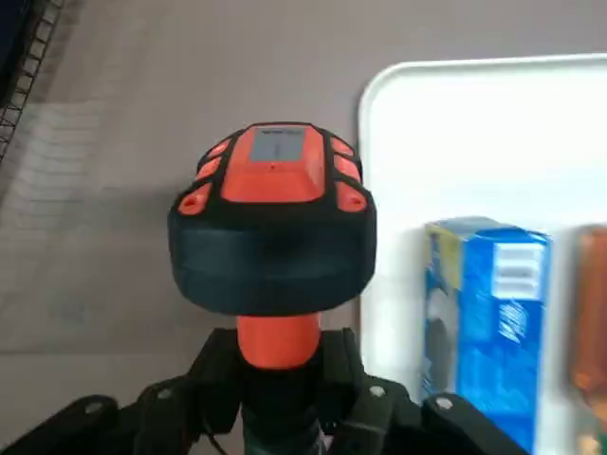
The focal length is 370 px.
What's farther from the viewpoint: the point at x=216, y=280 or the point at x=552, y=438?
the point at x=552, y=438
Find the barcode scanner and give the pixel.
x=274, y=237
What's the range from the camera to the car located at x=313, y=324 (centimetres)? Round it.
car not found
